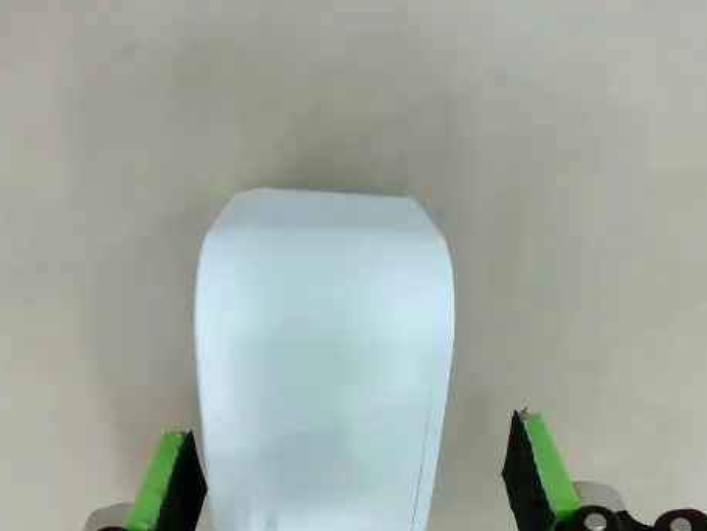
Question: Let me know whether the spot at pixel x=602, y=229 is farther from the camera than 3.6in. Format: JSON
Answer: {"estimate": true}

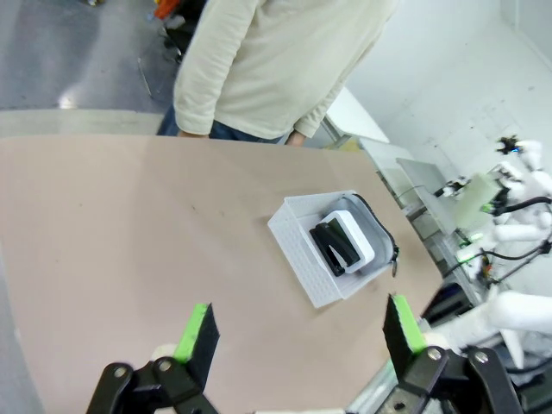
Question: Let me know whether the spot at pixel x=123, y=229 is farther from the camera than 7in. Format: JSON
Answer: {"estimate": true}

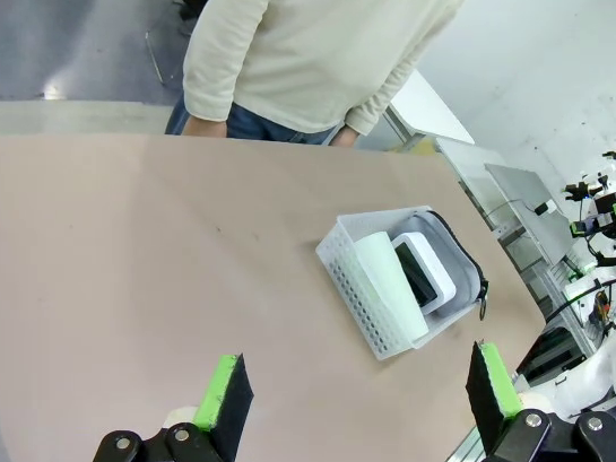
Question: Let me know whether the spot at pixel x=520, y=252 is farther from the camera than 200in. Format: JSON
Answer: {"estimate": false}

